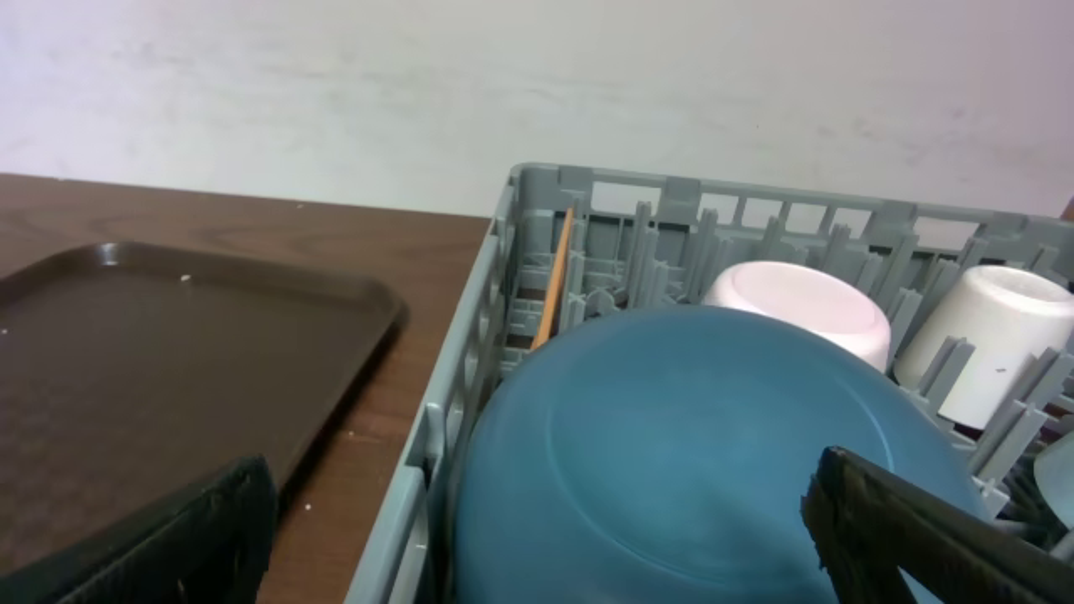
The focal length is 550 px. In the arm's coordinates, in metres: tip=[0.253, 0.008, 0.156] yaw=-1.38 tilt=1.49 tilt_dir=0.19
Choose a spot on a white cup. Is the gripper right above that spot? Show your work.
White cup: pixel (999, 343)
Going straight down, the gripper lands: below the image
Error right in the image ≈ 0.275 m
Error up in the image ≈ 0.199 m
Image right, in the arm's axes = (cos(yaw), sin(yaw)) = (cos(-1.38), sin(-1.38)) = (0.190, -0.982)
Image up, in the arm's axes = (-sin(yaw), cos(yaw)) = (0.982, 0.190)
Move = error right · image right + error up · image up = 0.275 · (0.190, -0.982) + 0.199 · (0.982, 0.190) = (0.248, -0.232) m
Goal = tip + move = (0.253, 0.008) + (0.248, -0.232) = (0.501, -0.224) m
Distance to move = √(0.248² + (-0.232)²) = 0.340 m
Lined up (within 0.02 m)? 0.340 ≥ 0.02, so no
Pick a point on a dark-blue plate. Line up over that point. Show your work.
Dark-blue plate: pixel (705, 453)
Going straight down, the gripper lands: below the image
Error right in the image ≈ 0.060 m
Error up in the image ≈ 0.068 m
Image right, in the arm's axes = (cos(yaw), sin(yaw)) = (cos(-1.38), sin(-1.38)) = (0.190, -0.982)
Image up, in the arm's axes = (-sin(yaw), cos(yaw)) = (0.982, 0.190)
Move = error right · image right + error up · image up = 0.060 · (0.190, -0.982) + 0.068 · (0.982, 0.190) = (0.078, -0.046) m
Goal = tip + move = (0.253, 0.008) + (0.078, -0.046) = (0.331, -0.038) m
Distance to move = √(0.078² + (-0.046)²) = 0.091 m
Lined up before the move (within 0.02 m)? 0.091 ≥ 0.02, so no
